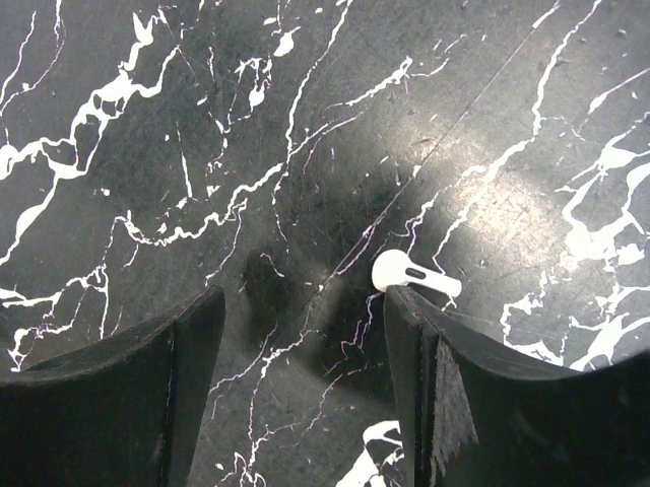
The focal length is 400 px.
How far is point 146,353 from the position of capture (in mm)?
82

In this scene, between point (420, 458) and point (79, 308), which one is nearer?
point (420, 458)

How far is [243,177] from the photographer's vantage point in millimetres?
164

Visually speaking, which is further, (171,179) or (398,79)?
(171,179)

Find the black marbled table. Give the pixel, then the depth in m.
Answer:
[508, 203], 0.143 m

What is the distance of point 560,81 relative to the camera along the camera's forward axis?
13.5 cm

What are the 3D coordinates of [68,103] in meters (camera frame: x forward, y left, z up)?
(0.176, 0.115, 0.064)

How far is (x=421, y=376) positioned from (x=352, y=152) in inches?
3.49

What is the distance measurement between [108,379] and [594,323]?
0.154 metres

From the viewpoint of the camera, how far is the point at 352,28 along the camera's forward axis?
0.147 metres

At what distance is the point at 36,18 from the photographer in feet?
0.570

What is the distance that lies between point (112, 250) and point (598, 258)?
7.82 inches

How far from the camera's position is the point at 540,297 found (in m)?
0.145

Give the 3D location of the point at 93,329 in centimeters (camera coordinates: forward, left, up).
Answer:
(19.0, 11.1, -3.9)

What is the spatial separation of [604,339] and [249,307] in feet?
0.448

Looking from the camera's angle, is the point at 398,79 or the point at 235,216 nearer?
the point at 398,79

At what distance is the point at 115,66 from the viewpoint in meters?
0.169

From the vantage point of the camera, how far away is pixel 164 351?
0.090m
